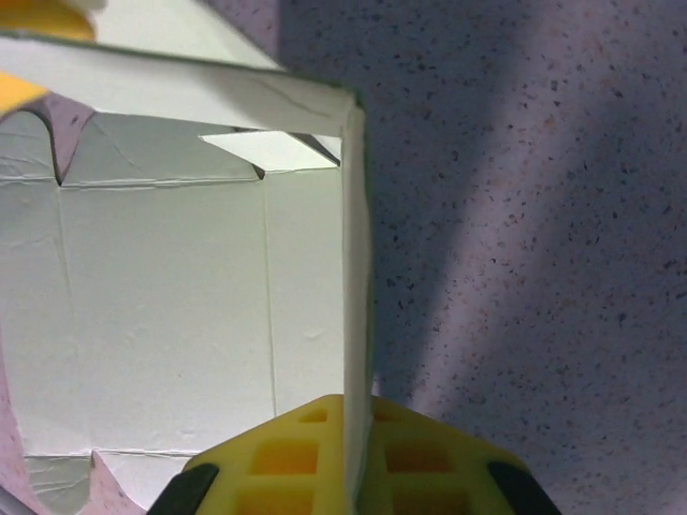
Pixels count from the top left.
Please report the distance between the lens and pixel (519, 239). Measure in metres.
About 0.195 m.

need distance pixel (384, 338) to pixel (76, 481)
Measure in metres.
About 0.184 m.

Are the camera and pixel (119, 348) more than 0.1 m apart? Write 1 for yes and 0 for no.
1

